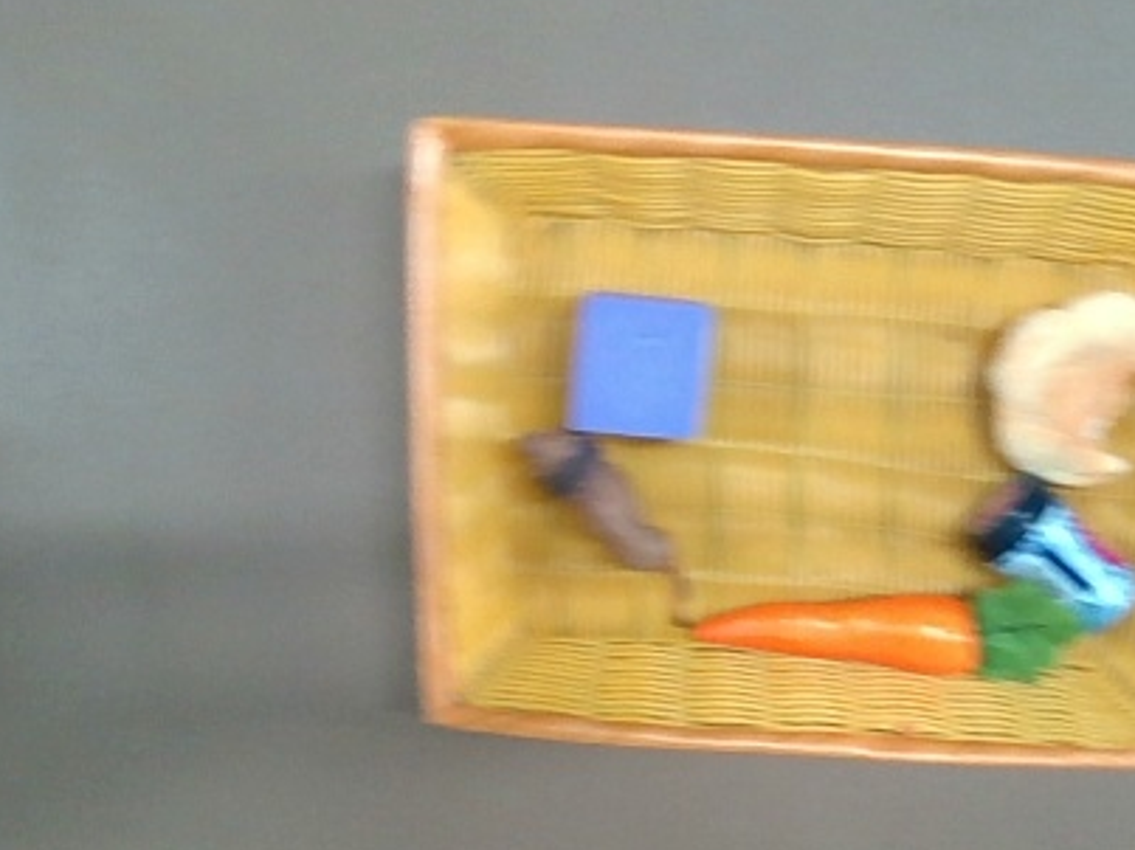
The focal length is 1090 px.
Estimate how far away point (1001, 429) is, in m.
0.541
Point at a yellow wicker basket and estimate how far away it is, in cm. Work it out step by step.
Location: (868, 268)
Endpoints: (812, 751), (846, 144)
Apparent size = √((846 - 812)² + (751 - 144)²) = 608 px
Actual size ≈ 28.2 cm
Depth = focal length × actual size / apparent size = 1090 × 28.2 / 608 = 50.6 cm
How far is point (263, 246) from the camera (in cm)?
55.2
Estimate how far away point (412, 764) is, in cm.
59.5
